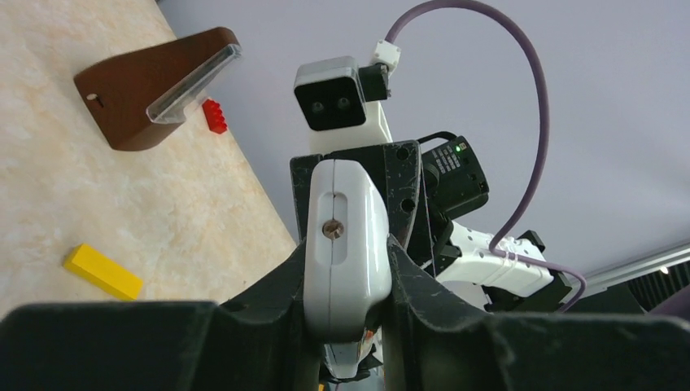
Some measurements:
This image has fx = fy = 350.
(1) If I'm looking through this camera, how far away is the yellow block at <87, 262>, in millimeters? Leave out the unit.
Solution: 345
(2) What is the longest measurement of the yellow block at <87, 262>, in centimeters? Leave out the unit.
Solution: 7.5
